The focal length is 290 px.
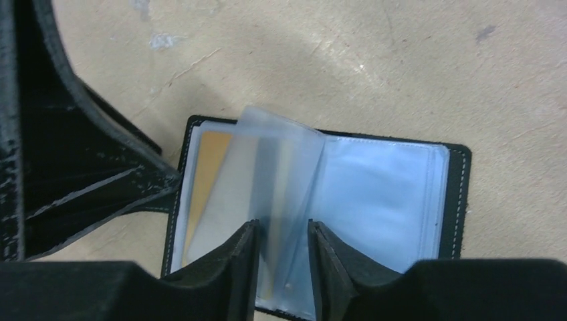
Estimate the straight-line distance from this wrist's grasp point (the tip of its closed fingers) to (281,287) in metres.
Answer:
0.030

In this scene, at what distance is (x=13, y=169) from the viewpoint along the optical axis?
0.284 ft

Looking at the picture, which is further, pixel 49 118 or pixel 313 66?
pixel 313 66

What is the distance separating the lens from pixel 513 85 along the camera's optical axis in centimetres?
14.3

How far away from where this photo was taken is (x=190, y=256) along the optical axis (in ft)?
0.560

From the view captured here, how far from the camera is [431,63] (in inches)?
6.02

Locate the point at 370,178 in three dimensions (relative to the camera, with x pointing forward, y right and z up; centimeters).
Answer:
(14.5, 4.1, -0.8)

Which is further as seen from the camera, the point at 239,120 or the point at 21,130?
the point at 239,120

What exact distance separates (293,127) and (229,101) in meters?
0.046

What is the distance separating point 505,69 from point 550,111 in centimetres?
2.9

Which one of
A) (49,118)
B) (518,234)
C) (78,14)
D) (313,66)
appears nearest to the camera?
(49,118)

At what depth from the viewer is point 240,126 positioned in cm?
16.7

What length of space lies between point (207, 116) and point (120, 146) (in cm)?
6.4

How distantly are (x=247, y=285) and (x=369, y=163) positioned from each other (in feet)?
0.267

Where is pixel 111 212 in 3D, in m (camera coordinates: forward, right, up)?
(0.135, -0.083, -0.023)

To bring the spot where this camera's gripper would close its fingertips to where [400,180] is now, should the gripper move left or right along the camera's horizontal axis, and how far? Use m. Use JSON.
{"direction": "right", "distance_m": 0.057}

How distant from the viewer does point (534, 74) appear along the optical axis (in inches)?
5.55

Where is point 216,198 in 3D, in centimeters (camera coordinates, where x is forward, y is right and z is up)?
(16.8, -4.2, -2.0)

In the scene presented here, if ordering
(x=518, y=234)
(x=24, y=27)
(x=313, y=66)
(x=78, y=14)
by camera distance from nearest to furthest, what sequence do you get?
(x=24, y=27), (x=518, y=234), (x=313, y=66), (x=78, y=14)

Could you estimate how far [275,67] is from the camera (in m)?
0.174

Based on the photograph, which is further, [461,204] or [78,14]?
[78,14]

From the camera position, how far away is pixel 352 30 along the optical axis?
16.5 cm

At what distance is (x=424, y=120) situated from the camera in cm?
15.1

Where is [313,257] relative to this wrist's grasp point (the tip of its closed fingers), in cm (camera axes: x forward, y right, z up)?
(-0.5, 1.4, -0.9)

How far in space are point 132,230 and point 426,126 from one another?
0.188 m

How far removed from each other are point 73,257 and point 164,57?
0.149m

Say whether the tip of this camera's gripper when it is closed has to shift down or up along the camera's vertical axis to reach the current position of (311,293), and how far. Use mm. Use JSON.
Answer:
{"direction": "down", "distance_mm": 31}
